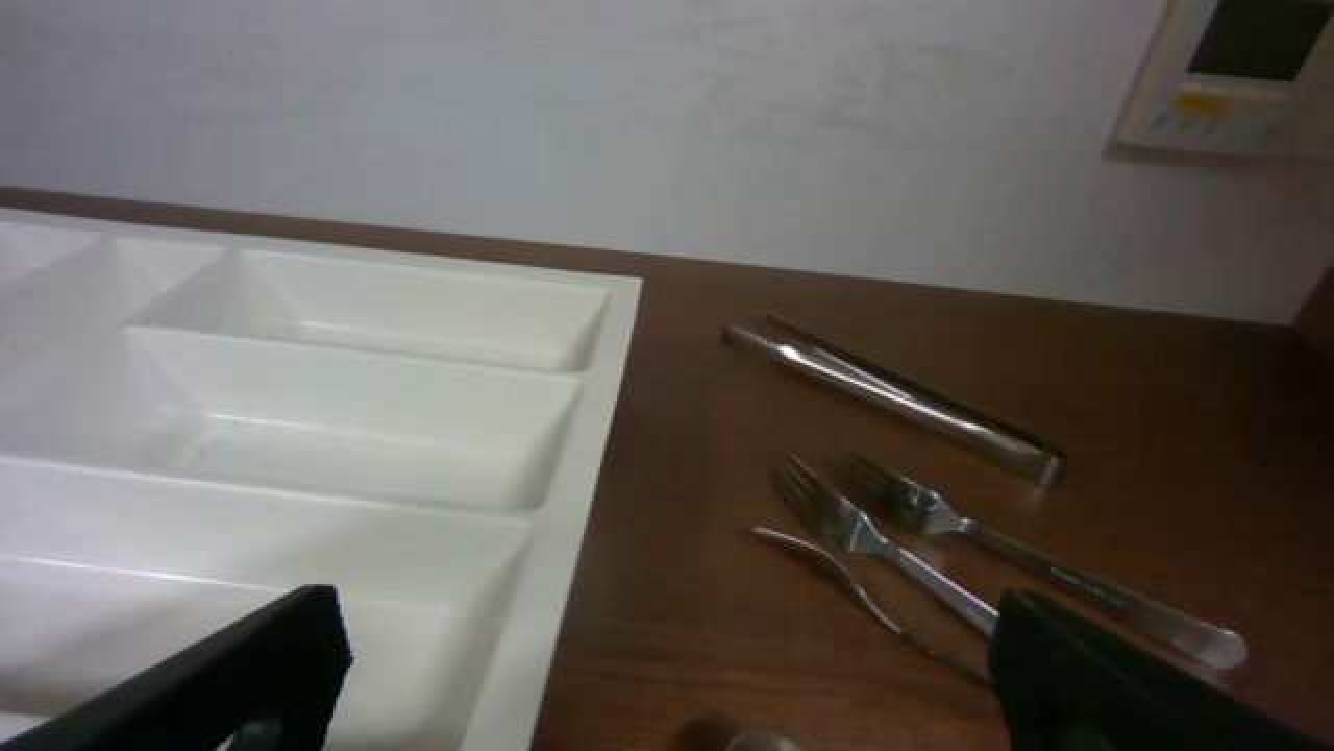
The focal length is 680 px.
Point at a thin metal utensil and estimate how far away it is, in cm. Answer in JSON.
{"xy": [909, 503], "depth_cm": 34.3}
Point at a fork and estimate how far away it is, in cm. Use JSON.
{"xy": [830, 518], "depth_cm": 33.6}
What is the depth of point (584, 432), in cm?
30.3
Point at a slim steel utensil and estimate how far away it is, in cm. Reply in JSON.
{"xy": [836, 366], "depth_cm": 45.7}
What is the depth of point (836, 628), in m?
0.287
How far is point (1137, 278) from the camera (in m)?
0.601
